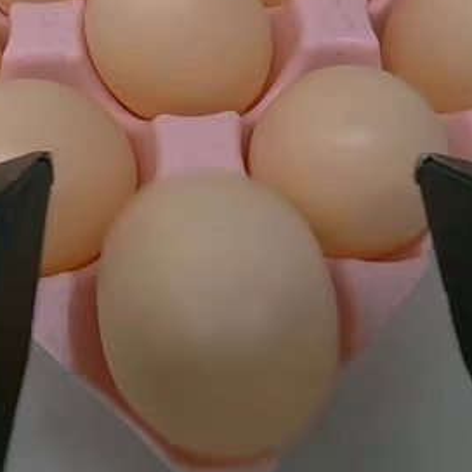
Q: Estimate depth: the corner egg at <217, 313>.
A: That's 96 mm.
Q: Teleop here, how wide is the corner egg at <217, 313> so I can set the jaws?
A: My estimate is 37 mm.
